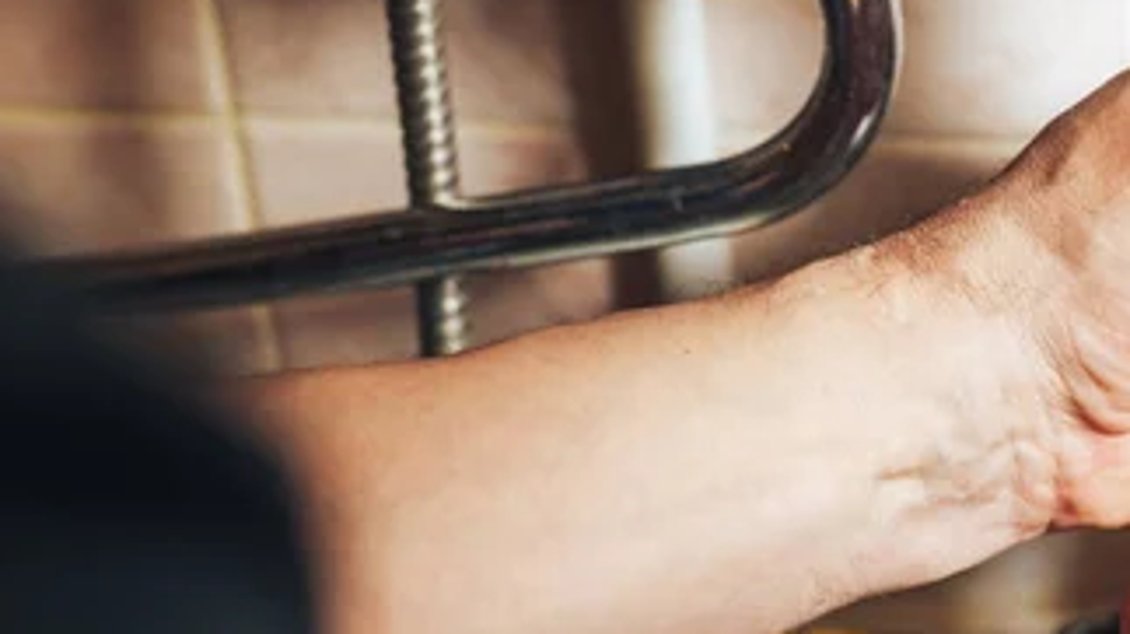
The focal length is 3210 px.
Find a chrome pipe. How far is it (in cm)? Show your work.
Position in the image: (547, 208)
Edge pixels: (43, 271), (890, 96)
Span in pixels = sqrt((890 - 43)**2 + (271 - 96)**2) = 865 px
True span ~ 20.4 cm
Depth = focal length * true span / span in pixels = 3210 * 20.4 / 865 = 75.7 cm
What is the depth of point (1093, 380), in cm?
70.7
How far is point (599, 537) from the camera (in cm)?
67.7
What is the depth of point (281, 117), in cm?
85.6
